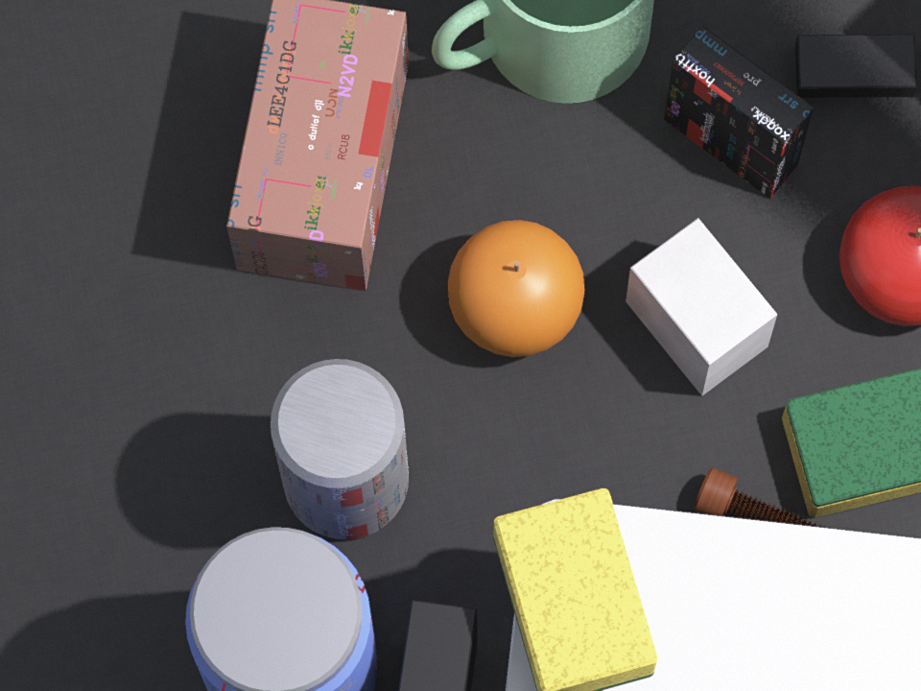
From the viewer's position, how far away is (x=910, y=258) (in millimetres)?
1767

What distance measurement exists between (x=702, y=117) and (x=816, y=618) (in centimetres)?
29.0

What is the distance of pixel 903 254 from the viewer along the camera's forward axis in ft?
5.799

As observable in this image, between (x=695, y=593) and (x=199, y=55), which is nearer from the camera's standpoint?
(x=695, y=593)

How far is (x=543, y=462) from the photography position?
1.807 meters

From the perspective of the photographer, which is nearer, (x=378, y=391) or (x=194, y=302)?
(x=378, y=391)

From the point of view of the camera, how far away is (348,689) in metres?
1.676

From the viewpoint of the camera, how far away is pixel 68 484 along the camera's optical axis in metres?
1.805

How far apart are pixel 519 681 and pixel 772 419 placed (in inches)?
9.07

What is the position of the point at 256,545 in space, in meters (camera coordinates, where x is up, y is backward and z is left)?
(-0.096, -1.646, 0.098)

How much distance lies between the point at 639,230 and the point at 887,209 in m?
0.141

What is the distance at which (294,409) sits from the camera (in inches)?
66.50

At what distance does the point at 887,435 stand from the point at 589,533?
0.672ft

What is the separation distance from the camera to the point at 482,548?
179.4cm

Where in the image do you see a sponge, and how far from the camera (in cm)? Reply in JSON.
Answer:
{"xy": [575, 594], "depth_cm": 164.8}

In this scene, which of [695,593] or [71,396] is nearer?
[695,593]

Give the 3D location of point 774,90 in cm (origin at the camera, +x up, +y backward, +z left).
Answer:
(13.1, -176.6, -16.2)

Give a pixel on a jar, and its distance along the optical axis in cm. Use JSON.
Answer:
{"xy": [281, 617], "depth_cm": 163.6}

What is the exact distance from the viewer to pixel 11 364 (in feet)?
5.982
